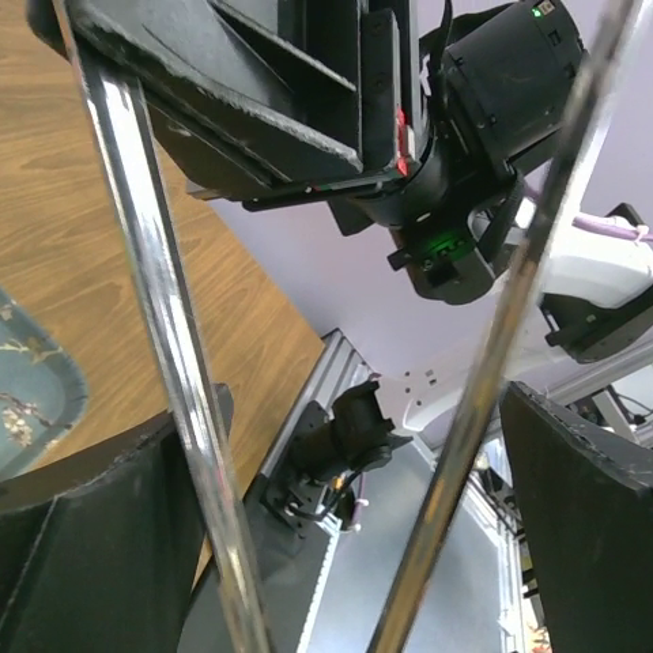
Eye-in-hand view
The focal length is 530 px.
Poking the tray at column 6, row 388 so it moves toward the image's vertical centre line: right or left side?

Left.

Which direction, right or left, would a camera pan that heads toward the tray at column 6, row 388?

Left.

